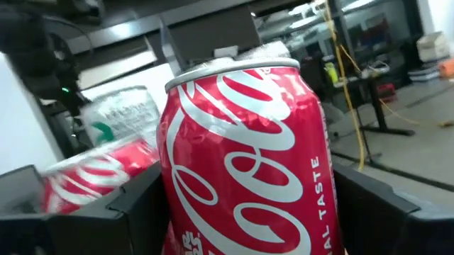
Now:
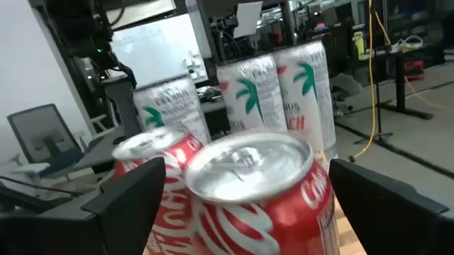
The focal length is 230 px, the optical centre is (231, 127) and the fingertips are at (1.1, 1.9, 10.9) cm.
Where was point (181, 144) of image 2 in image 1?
[129, 147]
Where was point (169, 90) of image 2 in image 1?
[121, 101]
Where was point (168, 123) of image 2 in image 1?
[120, 137]
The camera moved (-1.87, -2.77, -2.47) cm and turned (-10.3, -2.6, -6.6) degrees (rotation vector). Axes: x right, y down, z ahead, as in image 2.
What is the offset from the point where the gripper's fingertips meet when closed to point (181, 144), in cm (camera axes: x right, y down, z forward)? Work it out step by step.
Match in image 1: (129, 147)
Lens distortion: small
Corrected for the turn = (129, 147) rotated by (10.3, 2.6, 6.6) degrees = (142, 95)
Shift in y = 95 - 144 = -49 px
Pixels from centre = 95 - 127 = -32 px
Depth = (focal length * move down - pixels from centre * move ahead) / shift = (230 * (-2.77) - (-32) * (-2.47)) / (-49) = (-637.1 - 79.04) / (-49) = -716.14 / (-49) = 14.6 cm
Right of the camera = (x - centre x) * depth / focal length = (181 - 231) * 14.6 / 230 = -3.2 cm
Down from the camera = (y - centre y) * depth / focal length = (144 - 127) * 14.6 / 230 = 1.1 cm
Offset = (right, down, depth) - fingertips = (-3.2, 1.1, 14.6) - (1.1, 1.9, 10.9) = (-4.3, -0.8, 3.7) cm
Between the fingers? no
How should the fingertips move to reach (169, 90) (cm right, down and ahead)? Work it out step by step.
Match in image 1: (121, 101)
Lens distortion: small
Corrected for the turn = (121, 101) rotated by (10.3, 2.6, 6.6) degrees = (135, 46)
Shift in y = 46 - 90 = -44 px
Pixels from centre = 46 - 127 = -81 px
Depth = (focal length * move down - pixels from centre * move ahead) / shift = (230 * (-2.77) - (-81) * (-2.47)) / (-44) = (-637.1 - 200.07) / (-44) = -837.17 / (-44) = 19.0 cm
Right of the camera = (x - centre x) * depth / focal length = (169 - 231) * 19.0 / 230 = -5.1 cm
Down from the camera = (y - centre y) * depth / focal length = (90 - 127) * 19.0 / 230 = -3.1 cm
Offset = (right, down, depth) - fingertips = (-5.1, -3.1, 19.0) - (1.1, 1.9, 10.9) = (-6.2, -5.0, 8.1) cm
Between the fingers? no
